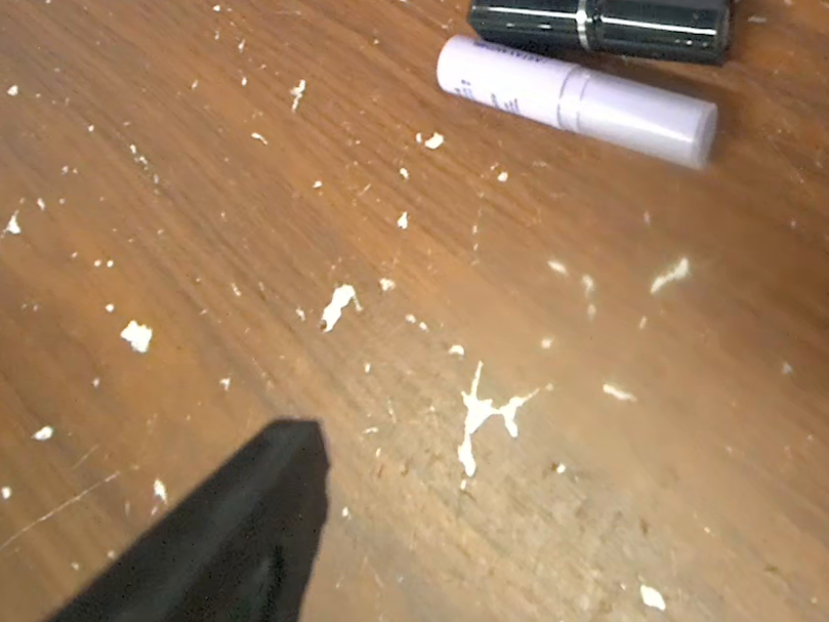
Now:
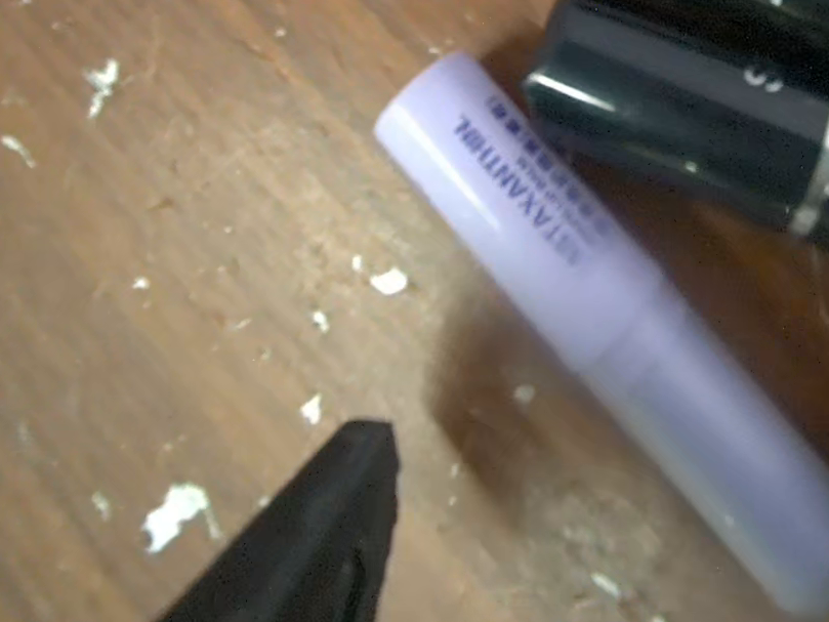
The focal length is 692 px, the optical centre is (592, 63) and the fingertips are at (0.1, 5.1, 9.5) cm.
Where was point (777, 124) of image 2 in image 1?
out of view
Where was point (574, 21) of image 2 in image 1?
out of view
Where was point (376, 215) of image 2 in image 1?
[424, 111]
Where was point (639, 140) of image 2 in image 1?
[522, 25]
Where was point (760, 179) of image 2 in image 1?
[567, 25]
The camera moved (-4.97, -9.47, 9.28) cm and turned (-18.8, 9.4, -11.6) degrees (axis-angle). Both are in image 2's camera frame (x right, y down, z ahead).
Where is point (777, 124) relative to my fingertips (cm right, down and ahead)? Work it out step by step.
Match in image 1: out of view, so can't triangulate
Depth ≈ 8.6 cm
Right of the camera = (x - centre x) × depth / focal length = (777 - 592) × 8.6 / 692 = 2.3 cm
Down from the camera = (y - centre y) × depth / focal length = (124 - 63) × 8.6 / 692 = 0.8 cm
From the fingertips = (right, down, depth) - fingertips = (2.3, 0.8, 8.6) - (0.1, 5.1, 9.5) = (2.2, -4.3, -0.9) cm
Between the fingers? no
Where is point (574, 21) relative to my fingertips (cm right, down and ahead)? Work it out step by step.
Match in image 1: out of view, so can't triangulate
Depth ≈ 9.2 cm
Right of the camera = (x - centre x) × depth / focal length = (574 - 592) × 9.2 / 692 = -0.2 cm
Down from the camera = (y - centre y) × depth / focal length = (21 - 63) × 9.2 / 692 = -0.6 cm
From the fingertips = (right, down, depth) - fingertips = (-0.2, -0.6, 9.2) - (0.1, 5.1, 9.5) = (-0.3, -5.7, -0.3) cm
Between the fingers? no
